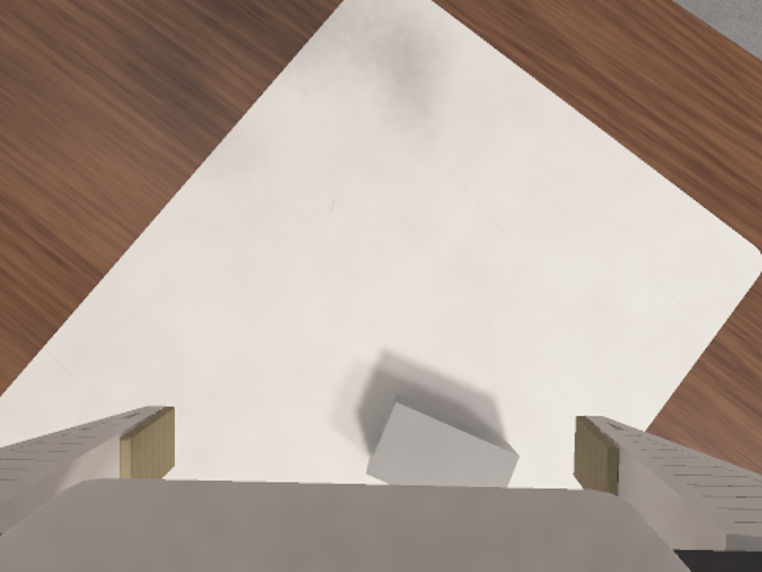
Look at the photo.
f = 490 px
- The block is how far from the camera, in centimeters?
- around 23.7 centimeters
- How far off is pixel <175, 249> from the hand's fingertips, in centimeters?
- around 19.9 centimeters
- What distance lies between pixel <323, 111> and the tips of the gripper, in centimeters?
- around 21.1 centimeters
- Relative move from jaws to pixel <285, 79>, in centimeters?
- 6.2 centimeters to the left; 14.6 centimeters up; 16.6 centimeters forward
- Gripper-frame vertical error to the block, in centimeters?
- 5.1 centimeters down
- Please report the left/right offset of the block from the gripper. (Unit: centimeters)
- 2.4 centimeters to the right
